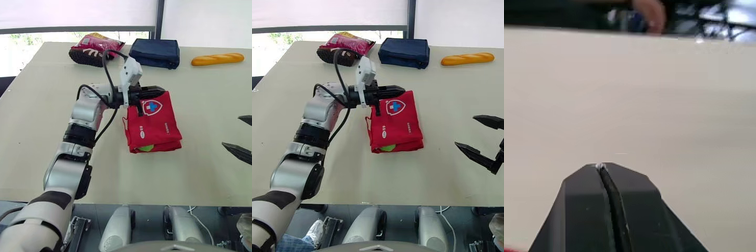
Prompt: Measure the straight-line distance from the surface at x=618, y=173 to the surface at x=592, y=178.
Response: around 0.2 inches

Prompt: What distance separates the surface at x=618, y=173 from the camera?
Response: around 3.3 inches

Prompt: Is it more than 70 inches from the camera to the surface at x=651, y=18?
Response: no

